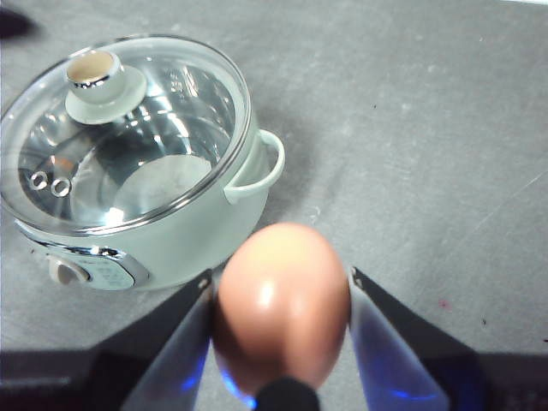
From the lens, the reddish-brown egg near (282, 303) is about 4.0in away.
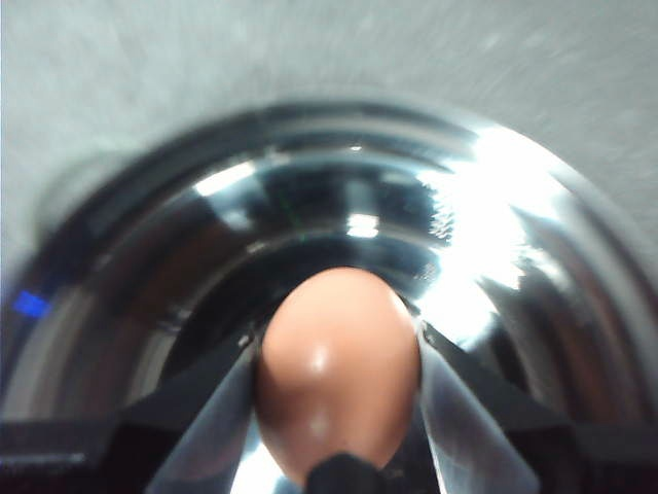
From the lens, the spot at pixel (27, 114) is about 15.0in away.
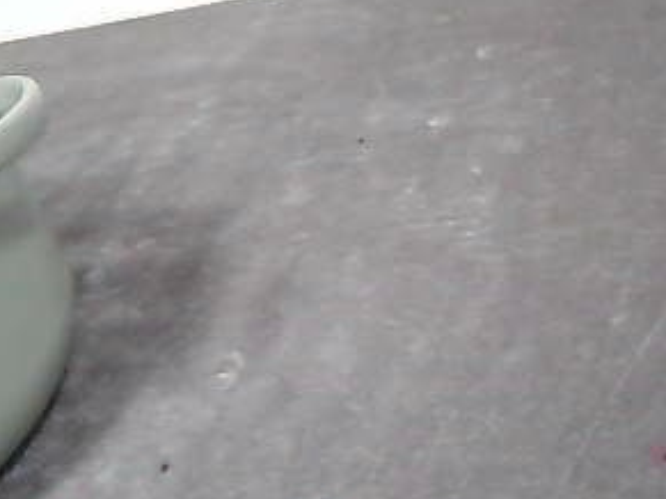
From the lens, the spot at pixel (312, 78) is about 24.3in away.
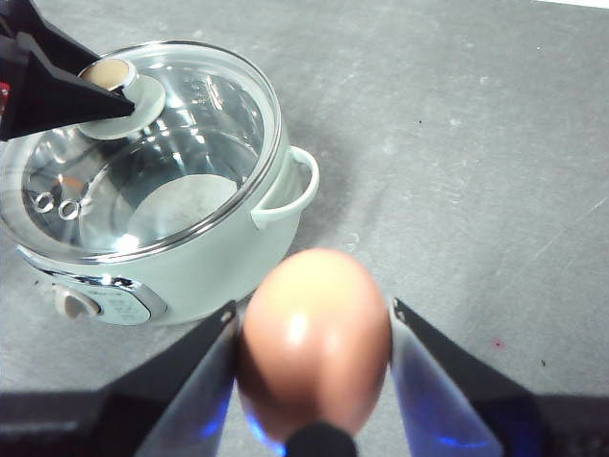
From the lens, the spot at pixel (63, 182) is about 16.5in away.
